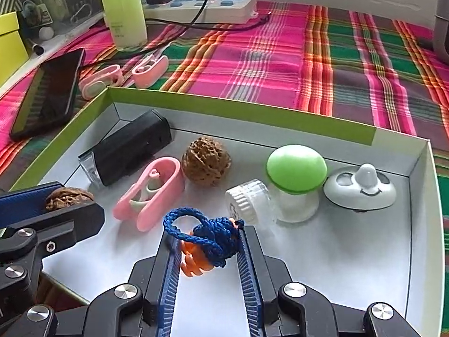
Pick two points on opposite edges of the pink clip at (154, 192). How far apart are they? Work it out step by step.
True size: about 4.5 cm
Edges: (133, 218), (179, 162)
Size in the image = sqrt((179 - 133)^2 + (218 - 162)^2) = 72 px
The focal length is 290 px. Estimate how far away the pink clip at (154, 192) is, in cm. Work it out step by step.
Distance = focal length * true size / size in the image = 290 * 4.5 / 72 = 18.1 cm
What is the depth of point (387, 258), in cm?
13.3
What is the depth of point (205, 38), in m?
0.344
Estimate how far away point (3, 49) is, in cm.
37.2
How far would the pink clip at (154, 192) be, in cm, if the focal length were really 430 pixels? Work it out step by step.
Distance = focal length * true size / size in the image = 430 * 4.5 / 72 = 26.9 cm
